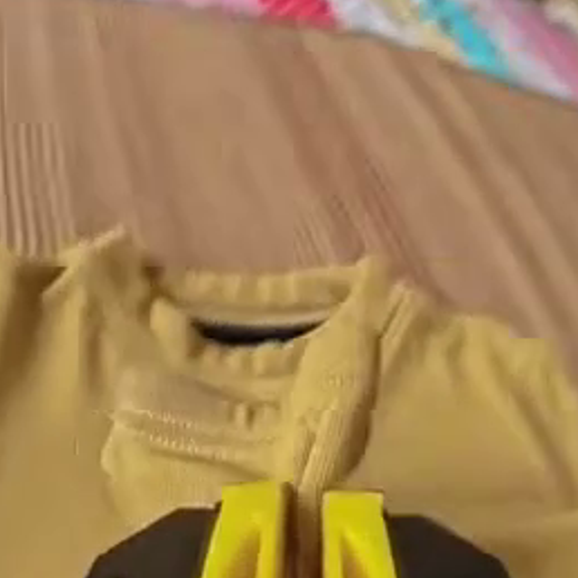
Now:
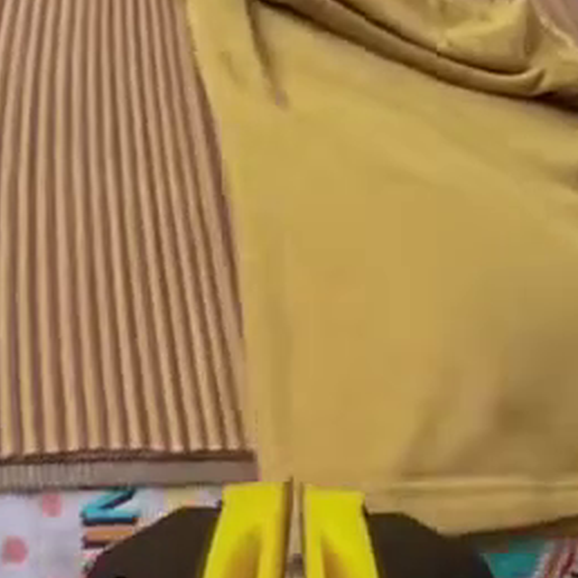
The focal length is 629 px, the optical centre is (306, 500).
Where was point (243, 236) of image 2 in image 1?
out of view
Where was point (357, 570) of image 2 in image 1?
moved
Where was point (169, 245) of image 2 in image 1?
out of view
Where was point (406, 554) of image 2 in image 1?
on the gripper
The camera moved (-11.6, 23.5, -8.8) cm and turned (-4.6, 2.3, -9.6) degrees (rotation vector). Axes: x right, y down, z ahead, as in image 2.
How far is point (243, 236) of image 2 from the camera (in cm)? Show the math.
Match in image 1: out of view, so can't triangulate
Depth by eye ≈ 26.2 cm
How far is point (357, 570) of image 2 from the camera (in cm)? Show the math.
Match in image 1: it moved, so can't triangulate
Depth by eye ≈ 10.1 cm
